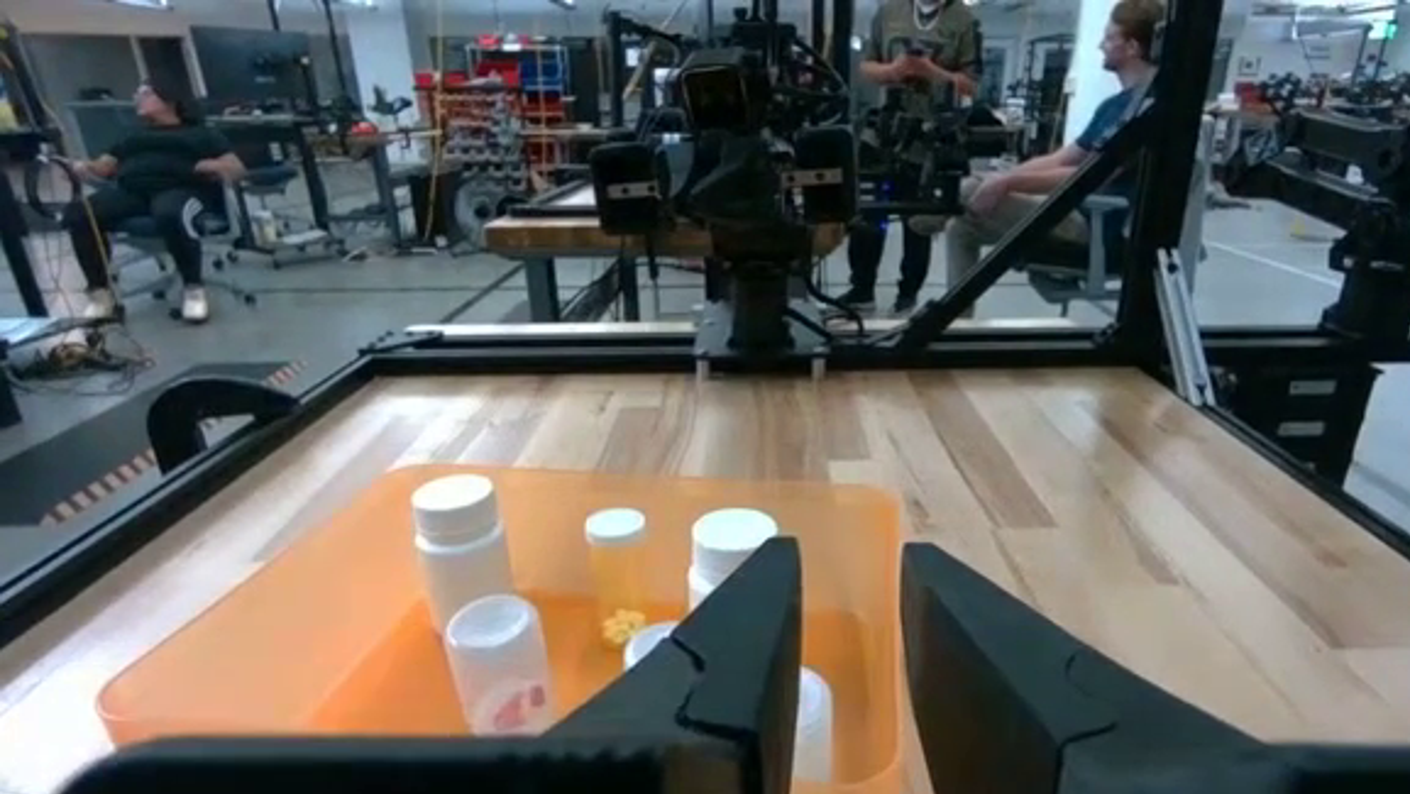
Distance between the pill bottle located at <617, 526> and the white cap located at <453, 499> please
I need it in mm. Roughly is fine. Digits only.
78
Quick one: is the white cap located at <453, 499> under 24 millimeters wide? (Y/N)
N
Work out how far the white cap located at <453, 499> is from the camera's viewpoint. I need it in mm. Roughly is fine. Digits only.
363
